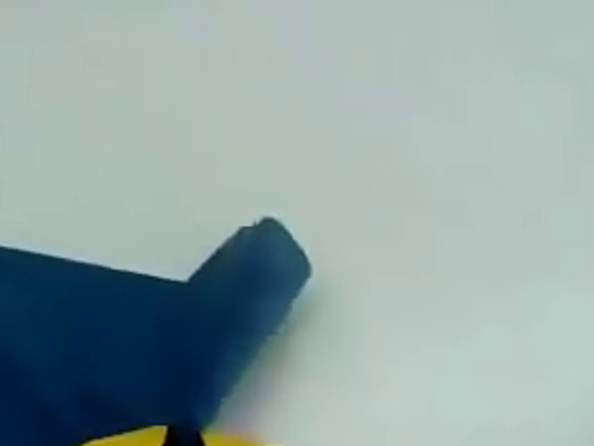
Q: how far away is the point at (216, 202) from the camera in this shot
Options: 39.7cm | 70.5cm | 22.3cm
A: 22.3cm
Q: Which one is less deep in the scene, the point at (431, 256) or the point at (524, 50)?
Options: the point at (524, 50) | the point at (431, 256)
A: the point at (431, 256)
Q: which is deeper the point at (542, 30) or the point at (325, 306)
Options: the point at (325, 306) | the point at (542, 30)
A: the point at (542, 30)
Q: Tell me how far into the scene the point at (5, 80) sits, measured from the camera.
Options: 78.3cm | 51.4cm | 119.2cm | 33.8cm
A: 33.8cm
Q: Find the depth of the point at (19, 386).
Options: 22.0cm | 31.3cm | 15.4cm
A: 15.4cm
Q: So how far is the point at (5, 80) from the point at (325, 306)?
Options: 33.4cm | 21.6cm
A: 33.4cm
